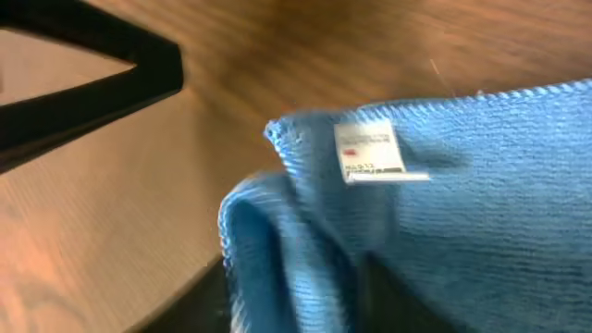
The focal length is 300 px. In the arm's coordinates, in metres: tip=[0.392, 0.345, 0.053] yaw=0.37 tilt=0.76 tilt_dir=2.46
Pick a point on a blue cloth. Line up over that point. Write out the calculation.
Blue cloth: at (479, 232)
Spot straight below the gripper: (318, 267)
Gap right in the picture: about 0.059 m
Gap up in the picture: about 0.014 m
Picture right, in the arm's axes = (cos(yaw), sin(yaw)) = (cos(0.37), sin(0.37)) = (0.932, 0.362)
Picture up, in the arm's axes = (-sin(yaw), cos(yaw)) = (-0.362, 0.932)
Move = gap right * picture right + gap up * picture up = 0.059 * (0.932, 0.362) + 0.014 * (-0.362, 0.932) = (0.050, 0.034) m
Target = tip + move = (0.392, 0.345) + (0.050, 0.034) = (0.442, 0.379) m
Distance to move = sqrt(0.050^2 + 0.034^2) = 0.060 m
Lined up to begin with (within 0.02 m)? 0.060 >= 0.02, so no
